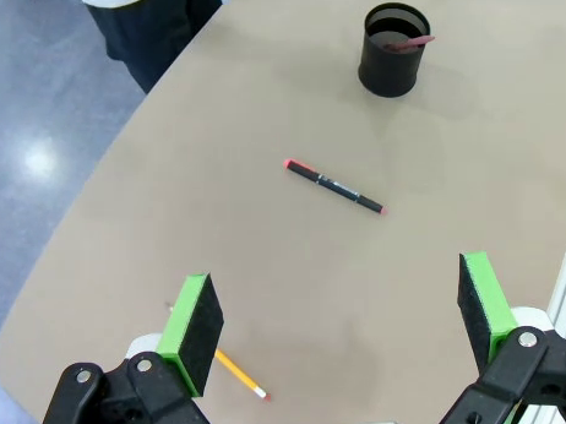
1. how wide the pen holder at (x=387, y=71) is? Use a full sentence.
Measured across, the pen holder at (x=387, y=71) comes to 0.073 metres.
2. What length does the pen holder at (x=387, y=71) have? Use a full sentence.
In real life, the pen holder at (x=387, y=71) is about 0.127 metres long.
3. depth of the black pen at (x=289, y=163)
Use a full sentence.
The black pen at (x=289, y=163) is at a depth of 0.548 metres.
